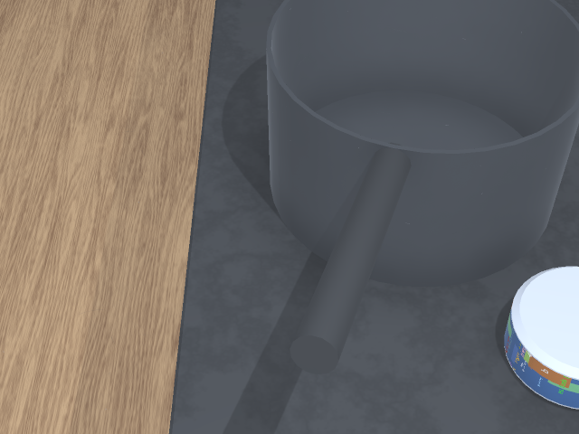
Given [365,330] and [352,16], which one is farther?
[352,16]

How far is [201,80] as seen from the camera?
192.9 cm

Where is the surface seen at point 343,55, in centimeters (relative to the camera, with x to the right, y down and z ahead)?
(3.8, -11.5, 77.0)

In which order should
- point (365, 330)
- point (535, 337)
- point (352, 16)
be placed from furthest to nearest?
point (352, 16) > point (365, 330) > point (535, 337)

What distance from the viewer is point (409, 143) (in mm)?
765

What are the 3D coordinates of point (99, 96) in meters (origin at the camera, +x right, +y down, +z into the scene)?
(-0.333, -0.212, 1.892)

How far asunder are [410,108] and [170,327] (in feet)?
2.684

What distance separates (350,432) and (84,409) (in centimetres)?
89.8

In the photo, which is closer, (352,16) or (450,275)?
(450,275)

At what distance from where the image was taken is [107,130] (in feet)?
5.999

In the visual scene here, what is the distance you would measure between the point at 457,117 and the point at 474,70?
35 mm

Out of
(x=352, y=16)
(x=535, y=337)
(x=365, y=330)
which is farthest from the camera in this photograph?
(x=352, y=16)

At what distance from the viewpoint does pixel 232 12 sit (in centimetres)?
88.1

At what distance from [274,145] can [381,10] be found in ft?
0.470

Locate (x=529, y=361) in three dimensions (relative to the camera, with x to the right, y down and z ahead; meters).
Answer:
(0.135, 0.081, 0.606)

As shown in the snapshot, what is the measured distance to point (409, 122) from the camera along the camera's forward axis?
2.563 ft

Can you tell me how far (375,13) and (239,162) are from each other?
14.2cm

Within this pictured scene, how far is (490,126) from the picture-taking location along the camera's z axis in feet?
2.559

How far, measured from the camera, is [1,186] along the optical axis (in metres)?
1.728

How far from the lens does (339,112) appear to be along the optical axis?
78.8cm

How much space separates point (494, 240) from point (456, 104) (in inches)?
6.69

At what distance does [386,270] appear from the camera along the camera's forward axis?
66.9 centimetres
